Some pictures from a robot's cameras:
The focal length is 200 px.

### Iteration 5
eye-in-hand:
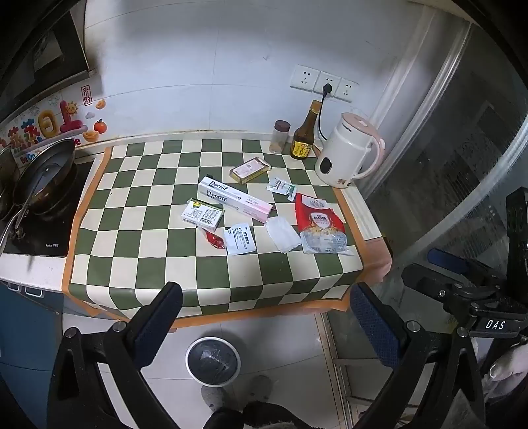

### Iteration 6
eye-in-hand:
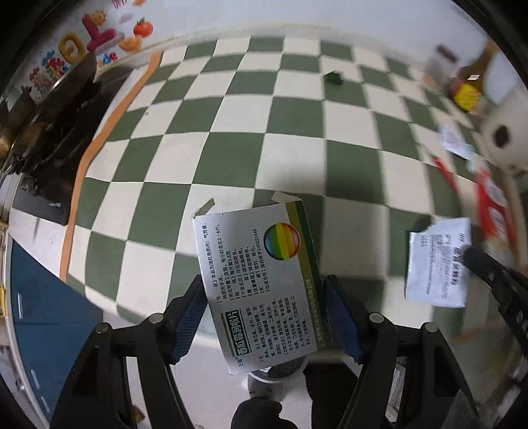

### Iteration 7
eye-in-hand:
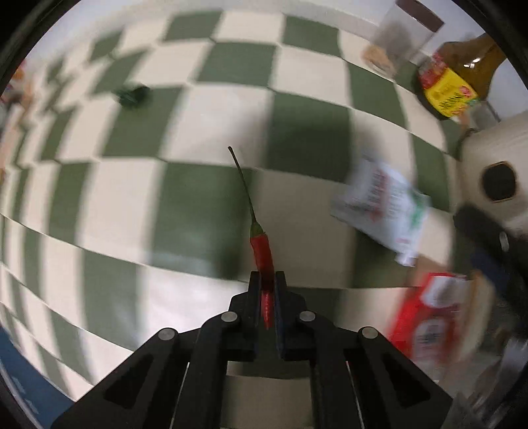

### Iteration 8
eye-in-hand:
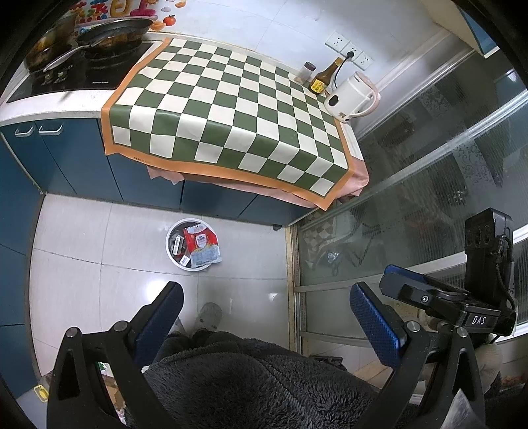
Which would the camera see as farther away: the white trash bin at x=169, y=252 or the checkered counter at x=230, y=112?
That's the white trash bin.

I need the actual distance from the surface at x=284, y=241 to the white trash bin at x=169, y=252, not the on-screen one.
About 0.813 m.

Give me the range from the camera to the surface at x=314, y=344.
Roughly 1.212 m from the viewpoint.

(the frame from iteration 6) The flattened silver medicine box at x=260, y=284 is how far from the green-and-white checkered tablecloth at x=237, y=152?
Somewhere around 0.183 m.

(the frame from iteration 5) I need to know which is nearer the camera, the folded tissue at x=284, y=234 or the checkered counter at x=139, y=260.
The checkered counter is the nearer one.

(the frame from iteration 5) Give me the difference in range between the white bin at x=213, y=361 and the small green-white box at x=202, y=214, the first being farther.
The gap is 0.349 m.

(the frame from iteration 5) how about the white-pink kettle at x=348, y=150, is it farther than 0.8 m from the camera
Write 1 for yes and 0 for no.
0

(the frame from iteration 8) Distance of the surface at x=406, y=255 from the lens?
The surface at x=406, y=255 sits about 0.670 m away.

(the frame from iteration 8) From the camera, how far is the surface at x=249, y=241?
Roughly 1.301 m from the viewpoint.

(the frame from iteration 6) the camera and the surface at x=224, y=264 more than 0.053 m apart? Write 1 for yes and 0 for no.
1

